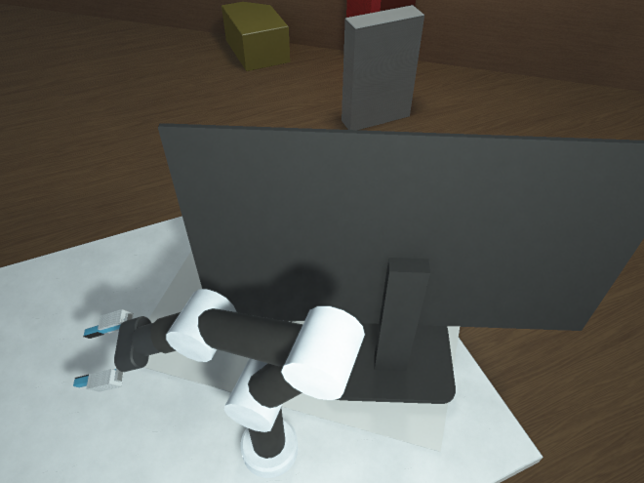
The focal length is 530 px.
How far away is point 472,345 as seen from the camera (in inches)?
79.62

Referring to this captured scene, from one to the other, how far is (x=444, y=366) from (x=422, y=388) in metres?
0.060

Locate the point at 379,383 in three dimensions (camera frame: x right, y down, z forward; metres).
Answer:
(0.097, 0.241, 0.895)

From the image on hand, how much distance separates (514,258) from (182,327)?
0.450 m

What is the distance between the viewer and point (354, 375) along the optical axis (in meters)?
0.907

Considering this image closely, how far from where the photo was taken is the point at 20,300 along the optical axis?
3.373ft

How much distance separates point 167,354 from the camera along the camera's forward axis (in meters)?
0.945

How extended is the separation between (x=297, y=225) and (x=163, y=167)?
2.197m

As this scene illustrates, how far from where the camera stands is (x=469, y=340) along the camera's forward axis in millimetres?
2040

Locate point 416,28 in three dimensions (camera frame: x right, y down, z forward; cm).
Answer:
(46.7, -105.4, 262.4)

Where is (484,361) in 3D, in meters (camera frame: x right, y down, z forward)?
(0.611, 0.451, 1.977)

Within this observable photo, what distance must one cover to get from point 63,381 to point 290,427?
40.4 centimetres

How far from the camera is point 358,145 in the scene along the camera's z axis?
0.592m

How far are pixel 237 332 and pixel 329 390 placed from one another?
14.5 cm

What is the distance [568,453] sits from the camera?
1747mm

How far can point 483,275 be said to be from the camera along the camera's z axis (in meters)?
0.752

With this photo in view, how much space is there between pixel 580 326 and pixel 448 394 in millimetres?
239

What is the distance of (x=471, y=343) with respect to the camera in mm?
2028
